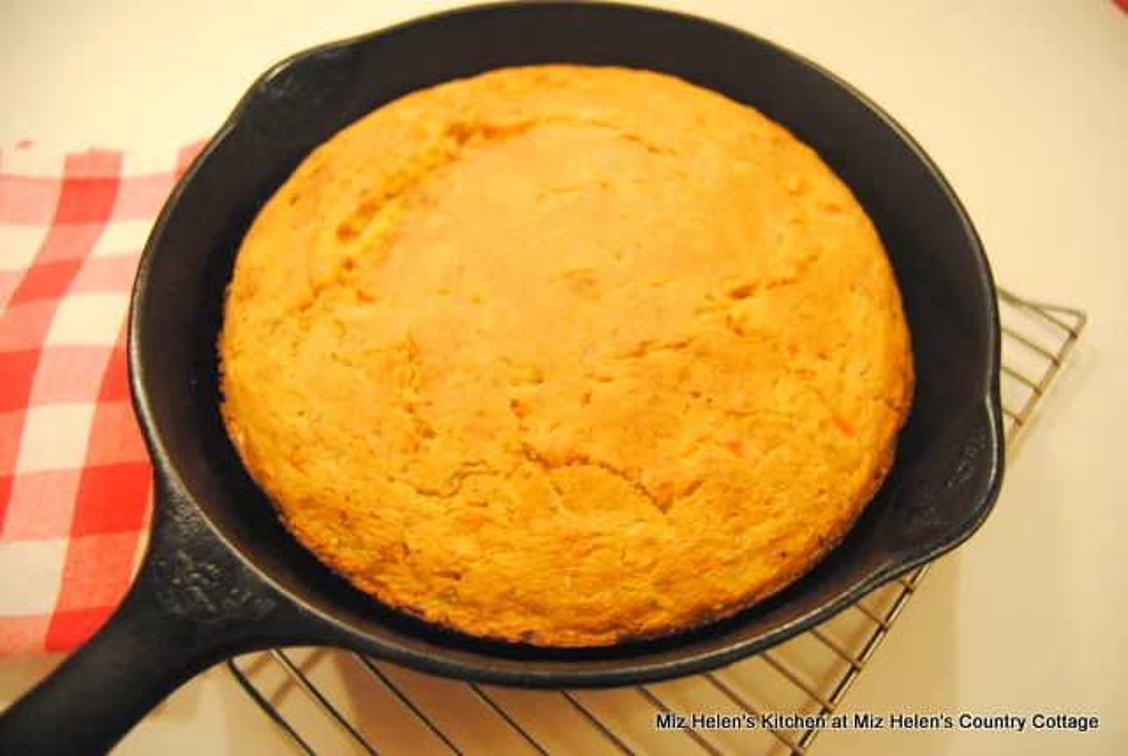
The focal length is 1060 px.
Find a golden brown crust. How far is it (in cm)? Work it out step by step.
Pixel: (564, 356)
Endpoints: (221, 340), (908, 367)
Span in pixels = sqrt((908 - 221)^2 + (367 - 340)^2) = 688 px
Actual span: about 21.5 cm
Depth = focal length * actual span / span in pixels = 1060 * 21.5 / 688 = 33.1 cm
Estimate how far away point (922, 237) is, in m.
0.385
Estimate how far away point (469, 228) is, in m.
0.343
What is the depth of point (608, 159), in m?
0.356
